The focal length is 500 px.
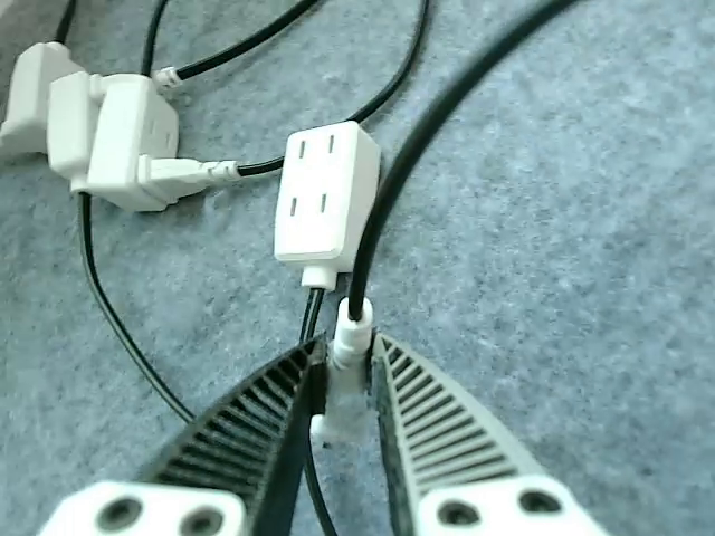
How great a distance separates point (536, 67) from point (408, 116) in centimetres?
4.6

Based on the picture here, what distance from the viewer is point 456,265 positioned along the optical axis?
0.163 meters

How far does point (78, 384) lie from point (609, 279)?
0.204m

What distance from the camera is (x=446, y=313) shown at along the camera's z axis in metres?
0.160

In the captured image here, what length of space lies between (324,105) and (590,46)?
0.098 m

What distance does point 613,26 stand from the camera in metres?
0.164

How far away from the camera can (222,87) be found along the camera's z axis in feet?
0.754

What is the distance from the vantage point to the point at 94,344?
0.213 meters

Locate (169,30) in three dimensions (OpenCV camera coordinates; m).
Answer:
(-0.096, -0.121, 0.258)

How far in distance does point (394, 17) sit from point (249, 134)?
76 mm

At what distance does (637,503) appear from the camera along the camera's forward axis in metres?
0.127

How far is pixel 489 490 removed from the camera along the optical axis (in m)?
0.073

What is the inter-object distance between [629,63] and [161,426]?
203mm

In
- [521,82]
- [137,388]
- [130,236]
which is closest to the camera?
[521,82]

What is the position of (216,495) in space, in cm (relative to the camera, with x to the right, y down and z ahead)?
(-2.1, 3.3, 7.3)

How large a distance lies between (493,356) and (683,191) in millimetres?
71

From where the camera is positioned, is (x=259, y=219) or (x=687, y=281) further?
(x=259, y=219)

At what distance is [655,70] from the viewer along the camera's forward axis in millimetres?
155

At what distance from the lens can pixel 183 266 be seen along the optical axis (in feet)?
0.680

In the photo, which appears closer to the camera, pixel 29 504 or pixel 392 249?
pixel 392 249

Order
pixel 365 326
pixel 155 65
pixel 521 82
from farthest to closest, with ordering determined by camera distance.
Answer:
pixel 155 65 → pixel 521 82 → pixel 365 326

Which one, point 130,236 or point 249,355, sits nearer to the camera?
point 249,355

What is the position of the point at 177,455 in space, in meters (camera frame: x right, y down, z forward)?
(-0.029, 0.030, 0.082)
